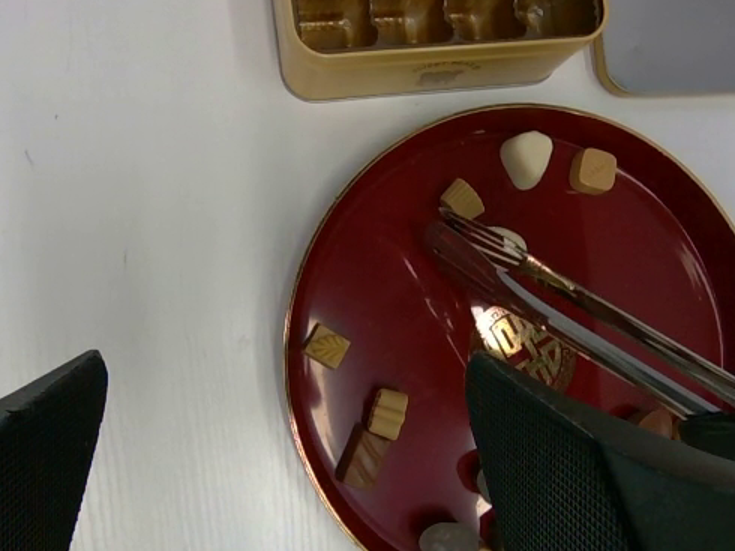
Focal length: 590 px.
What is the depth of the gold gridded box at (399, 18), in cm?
33.2
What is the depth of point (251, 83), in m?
0.36
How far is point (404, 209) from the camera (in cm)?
36.0
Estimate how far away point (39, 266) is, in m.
0.34
